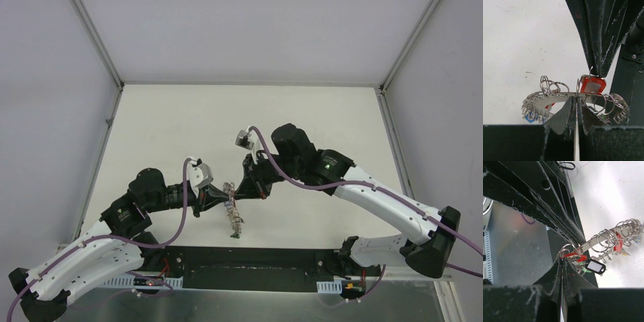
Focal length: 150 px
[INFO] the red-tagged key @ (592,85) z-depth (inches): 5
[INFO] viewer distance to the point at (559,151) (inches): 2
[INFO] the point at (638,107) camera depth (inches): 15
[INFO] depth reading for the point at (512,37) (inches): 19
